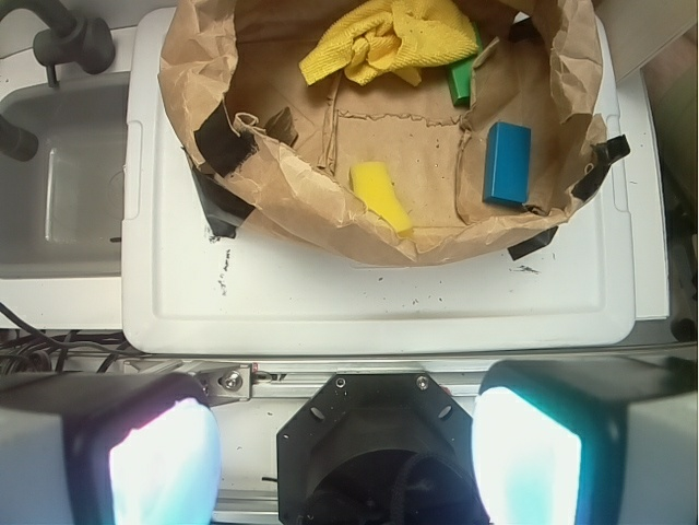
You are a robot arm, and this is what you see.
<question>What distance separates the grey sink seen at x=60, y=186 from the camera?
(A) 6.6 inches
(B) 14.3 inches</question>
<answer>B</answer>
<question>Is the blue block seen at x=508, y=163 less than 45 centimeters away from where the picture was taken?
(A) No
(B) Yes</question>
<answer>B</answer>
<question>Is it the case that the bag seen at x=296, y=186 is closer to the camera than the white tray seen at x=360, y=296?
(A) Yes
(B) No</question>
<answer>A</answer>
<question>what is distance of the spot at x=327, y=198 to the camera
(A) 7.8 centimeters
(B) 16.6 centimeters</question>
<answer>B</answer>
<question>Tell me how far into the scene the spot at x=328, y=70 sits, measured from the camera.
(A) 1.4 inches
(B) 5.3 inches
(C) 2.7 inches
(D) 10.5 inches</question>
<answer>D</answer>
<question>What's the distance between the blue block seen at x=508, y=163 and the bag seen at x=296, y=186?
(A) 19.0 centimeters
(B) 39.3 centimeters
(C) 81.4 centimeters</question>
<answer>A</answer>
